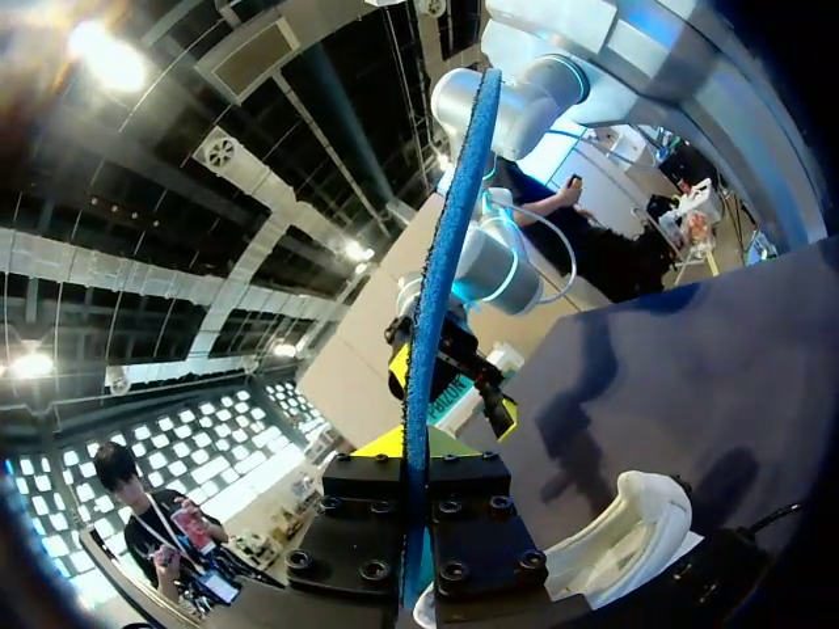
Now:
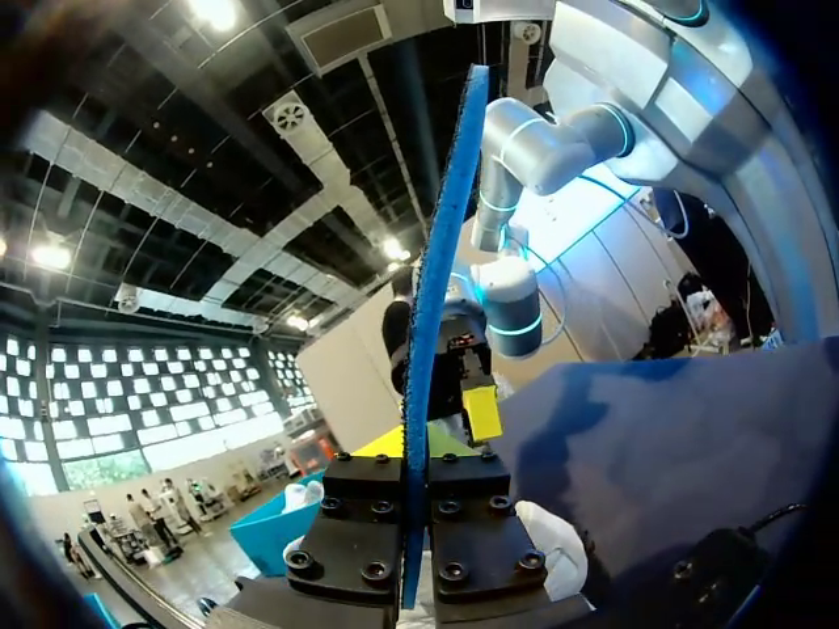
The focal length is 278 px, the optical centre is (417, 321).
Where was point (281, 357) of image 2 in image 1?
[279, 388]
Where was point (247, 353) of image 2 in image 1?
[246, 395]
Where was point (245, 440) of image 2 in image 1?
[272, 480]
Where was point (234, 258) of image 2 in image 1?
[205, 307]
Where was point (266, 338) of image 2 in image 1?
[260, 375]
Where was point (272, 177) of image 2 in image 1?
[219, 217]
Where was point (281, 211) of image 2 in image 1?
[237, 247]
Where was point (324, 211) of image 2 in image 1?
[279, 235]
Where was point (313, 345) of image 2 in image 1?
[308, 367]
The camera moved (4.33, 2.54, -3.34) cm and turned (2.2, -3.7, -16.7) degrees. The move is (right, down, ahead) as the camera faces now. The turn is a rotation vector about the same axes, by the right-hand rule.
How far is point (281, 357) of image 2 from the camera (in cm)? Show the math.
In image 1: (279, 388)
Lens distortion: too large to triangulate
Depth by eye ~ 825.1 cm
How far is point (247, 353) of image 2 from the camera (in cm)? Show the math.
In image 1: (246, 395)
Lens distortion: too large to triangulate
Depth by eye ~ 799.1 cm
